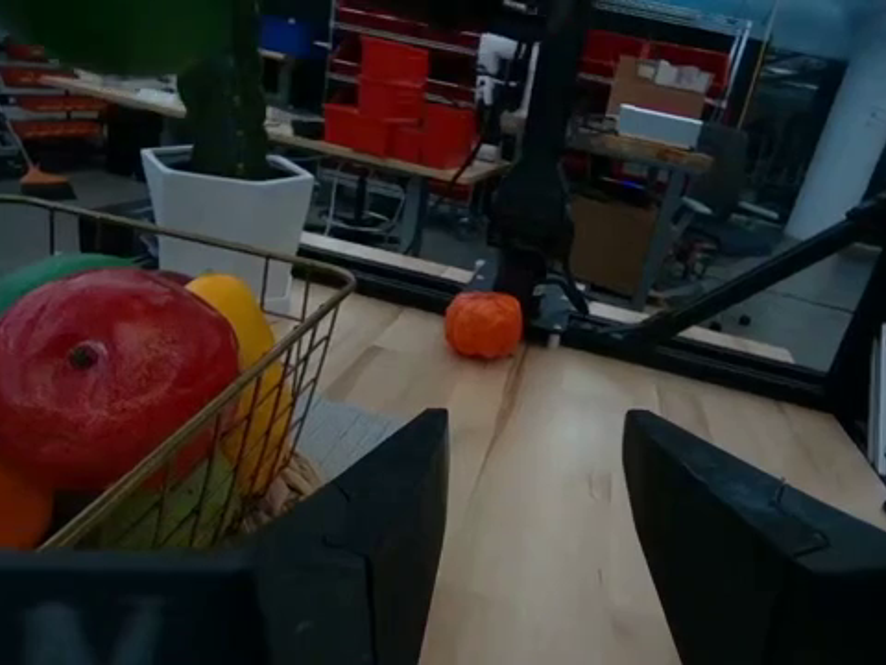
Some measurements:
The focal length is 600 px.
Q1. To come at the produce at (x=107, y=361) from its side facing away from the gripper, should you approach it from its left or right, in the camera's view?
(a) left
(b) right
A1. (a) left

Q2. Suppose the left side of the image were blacked out. Would the produce be hidden?
(a) no
(b) yes
A2. (b) yes

